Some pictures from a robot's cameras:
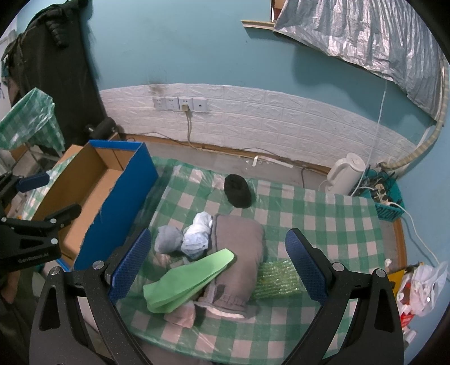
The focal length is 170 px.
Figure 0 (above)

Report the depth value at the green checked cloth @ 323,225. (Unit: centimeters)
35.3 cm.
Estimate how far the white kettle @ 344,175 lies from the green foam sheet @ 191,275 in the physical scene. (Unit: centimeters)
78.4 cm.
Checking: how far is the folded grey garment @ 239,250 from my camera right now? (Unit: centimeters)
28.7 cm.
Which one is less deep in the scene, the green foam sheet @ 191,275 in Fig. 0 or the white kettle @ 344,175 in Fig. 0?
The green foam sheet.
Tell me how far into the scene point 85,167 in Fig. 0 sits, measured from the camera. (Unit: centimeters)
38.2 cm.
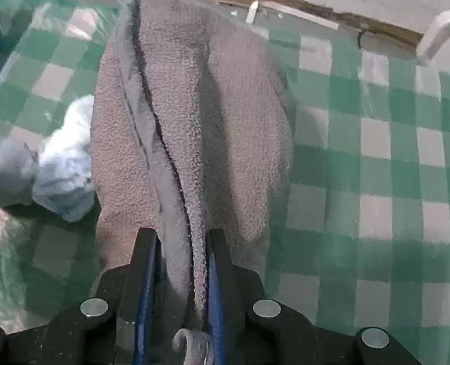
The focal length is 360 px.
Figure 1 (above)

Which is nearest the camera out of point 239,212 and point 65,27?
Point 239,212.
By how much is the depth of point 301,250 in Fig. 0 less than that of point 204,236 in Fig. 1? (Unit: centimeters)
2.4 cm.
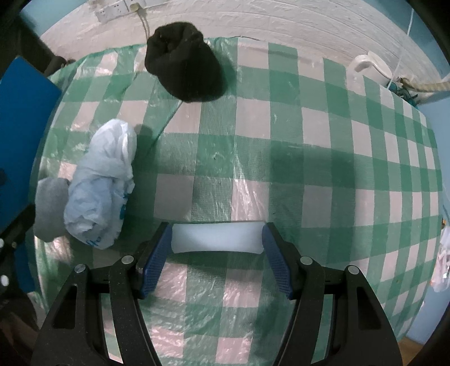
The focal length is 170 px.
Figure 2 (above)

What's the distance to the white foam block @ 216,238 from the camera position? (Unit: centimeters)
12.0 cm.
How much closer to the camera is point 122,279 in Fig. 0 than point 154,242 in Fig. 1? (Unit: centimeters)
3.9 cm.
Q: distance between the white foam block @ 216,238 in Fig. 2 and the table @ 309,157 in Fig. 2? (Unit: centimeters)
9.8 cm.
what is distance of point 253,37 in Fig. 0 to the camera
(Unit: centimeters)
51.7 cm.
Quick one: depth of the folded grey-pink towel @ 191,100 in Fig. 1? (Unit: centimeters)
12.3 cm.
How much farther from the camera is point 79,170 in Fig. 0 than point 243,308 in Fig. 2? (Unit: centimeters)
24.8 cm.
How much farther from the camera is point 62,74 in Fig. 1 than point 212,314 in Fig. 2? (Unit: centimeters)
17.2 cm.
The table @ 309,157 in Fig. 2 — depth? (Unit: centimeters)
12.9 cm.
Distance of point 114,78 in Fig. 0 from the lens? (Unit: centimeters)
77.6 cm.
